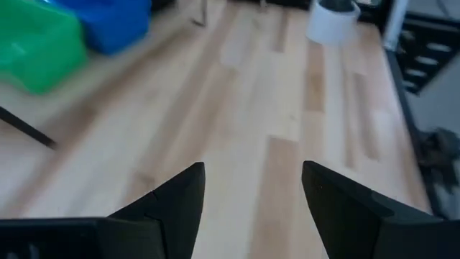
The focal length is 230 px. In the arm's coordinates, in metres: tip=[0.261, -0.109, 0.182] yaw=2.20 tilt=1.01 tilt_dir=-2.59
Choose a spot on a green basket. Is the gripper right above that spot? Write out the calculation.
Green basket: at (42, 46)
Going straight down, the gripper lands at: (219, 253)
Gap right in the image ~ -0.245 m
Gap up in the image ~ 0.216 m
Image right, in the arm's axes = (cos(yaw), sin(yaw)) = (cos(2.20), sin(2.20)) = (-0.589, 0.808)
Image up, in the arm's axes = (-sin(yaw), cos(yaw)) = (-0.808, -0.589)
Move = gap right * image right + gap up * image up = -0.245 * (-0.589, 0.808) + 0.216 * (-0.808, -0.589) = (-0.030, -0.325) m
New position = tip + move = (0.261, -0.109) + (-0.030, -0.325) = (0.231, -0.434) m
Length of the move = sqrt((-0.030)**2 + (-0.325)**2) = 0.326 m
Lined up (within 0.02 m)? 0.326 >= 0.02, so no
